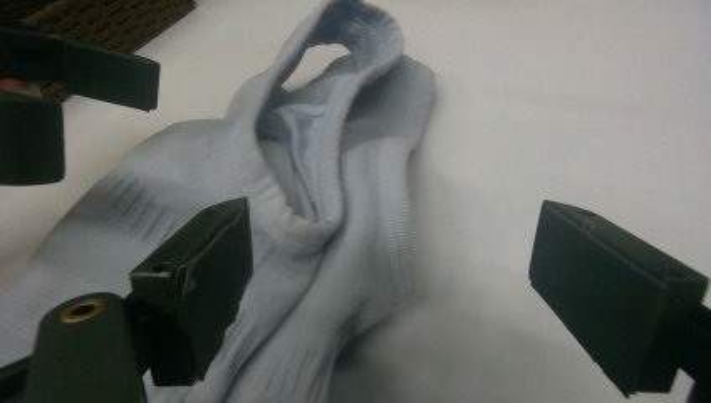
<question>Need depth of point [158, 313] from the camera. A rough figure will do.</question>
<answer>~6 centimetres</answer>
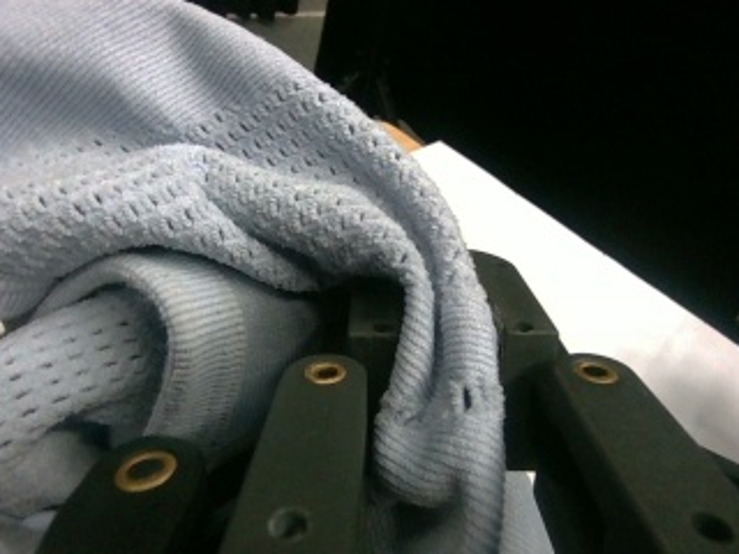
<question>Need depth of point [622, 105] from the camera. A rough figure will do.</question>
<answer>~88 centimetres</answer>
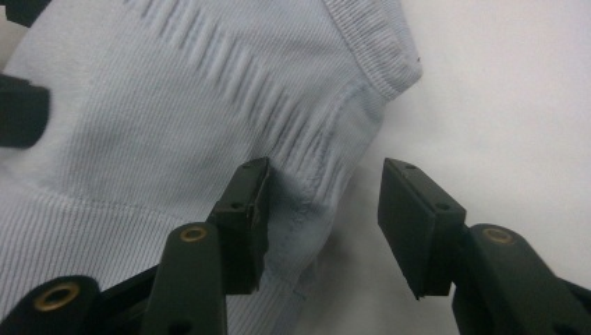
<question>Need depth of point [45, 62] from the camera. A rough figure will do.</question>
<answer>~11 centimetres</answer>
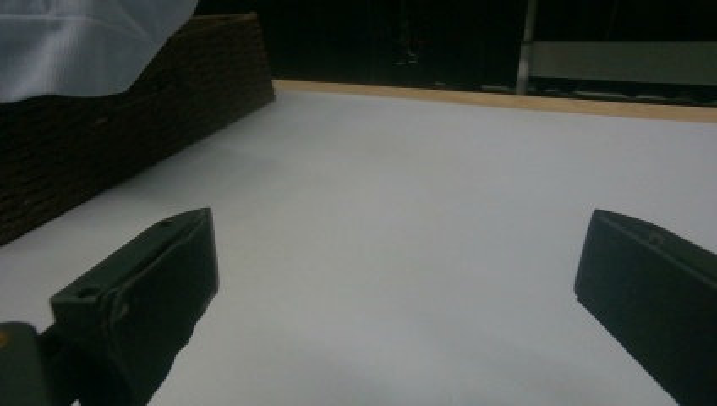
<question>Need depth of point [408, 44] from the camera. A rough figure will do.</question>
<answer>~189 centimetres</answer>
